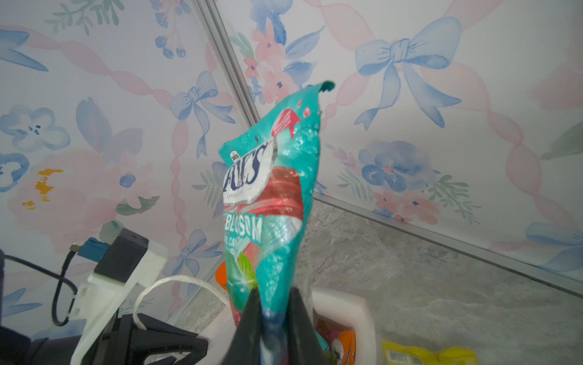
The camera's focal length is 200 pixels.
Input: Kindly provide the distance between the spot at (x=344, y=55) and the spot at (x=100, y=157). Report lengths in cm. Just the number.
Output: 50.5
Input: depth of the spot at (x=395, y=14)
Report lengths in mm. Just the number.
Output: 299
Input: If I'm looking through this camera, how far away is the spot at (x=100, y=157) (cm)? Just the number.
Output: 40.3
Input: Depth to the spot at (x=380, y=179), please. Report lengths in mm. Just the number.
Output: 502
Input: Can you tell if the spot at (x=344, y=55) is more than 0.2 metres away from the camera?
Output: Yes
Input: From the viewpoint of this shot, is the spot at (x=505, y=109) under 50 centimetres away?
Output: Yes
